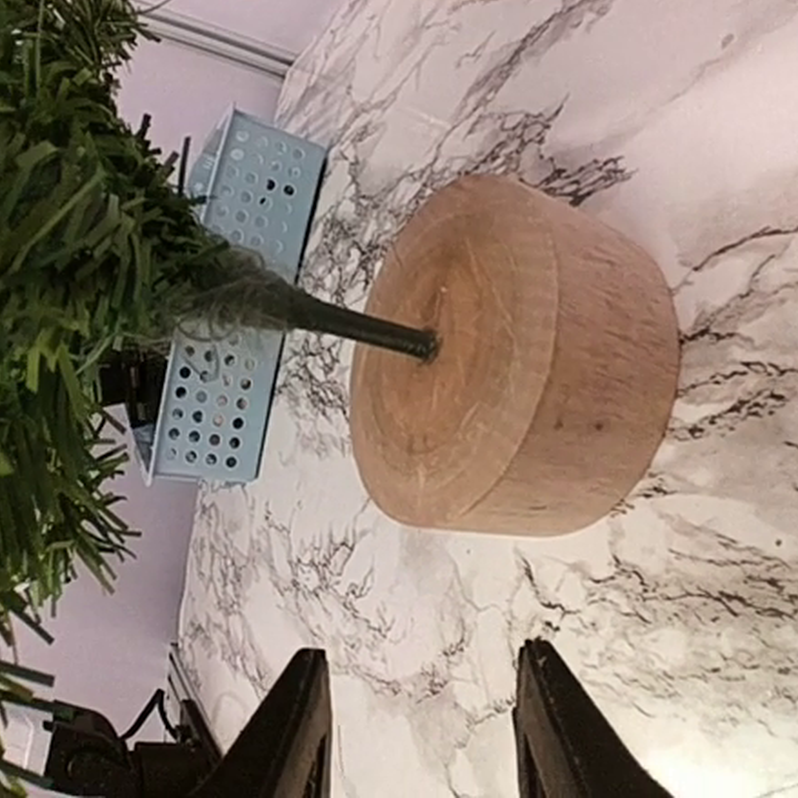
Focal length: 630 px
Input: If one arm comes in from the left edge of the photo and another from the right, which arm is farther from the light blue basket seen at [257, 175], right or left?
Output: Right.
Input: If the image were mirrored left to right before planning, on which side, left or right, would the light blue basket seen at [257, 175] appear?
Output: Right.
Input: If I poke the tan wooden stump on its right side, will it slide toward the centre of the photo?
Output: Yes.
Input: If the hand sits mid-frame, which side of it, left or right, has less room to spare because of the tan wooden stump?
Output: Right.
